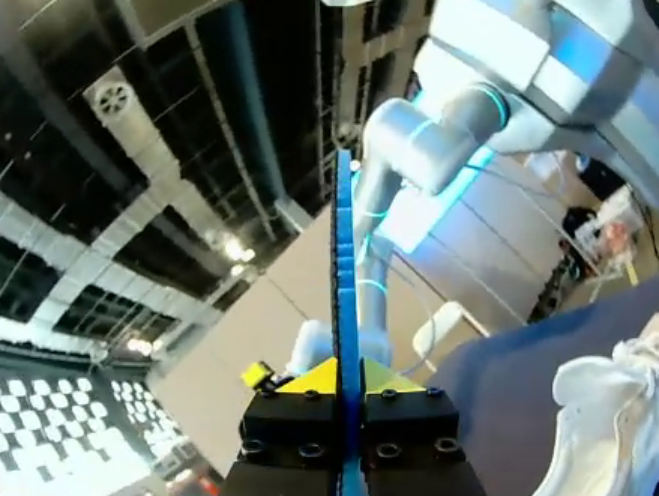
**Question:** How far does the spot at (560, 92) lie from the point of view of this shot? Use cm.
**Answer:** 39.2 cm

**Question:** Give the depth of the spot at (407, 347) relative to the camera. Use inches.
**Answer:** 85.4 in

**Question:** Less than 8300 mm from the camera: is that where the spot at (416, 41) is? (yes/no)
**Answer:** Yes

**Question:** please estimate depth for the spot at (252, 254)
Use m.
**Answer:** 7.309 m

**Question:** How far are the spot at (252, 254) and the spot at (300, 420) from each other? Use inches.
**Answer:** 293.4 in

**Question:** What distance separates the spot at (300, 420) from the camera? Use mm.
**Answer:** 75 mm

